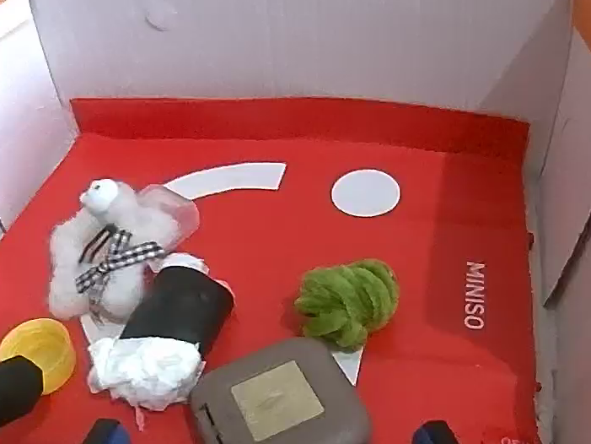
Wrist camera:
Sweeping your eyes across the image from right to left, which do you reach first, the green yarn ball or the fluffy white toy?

the green yarn ball

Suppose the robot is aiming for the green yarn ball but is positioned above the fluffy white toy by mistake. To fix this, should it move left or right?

right

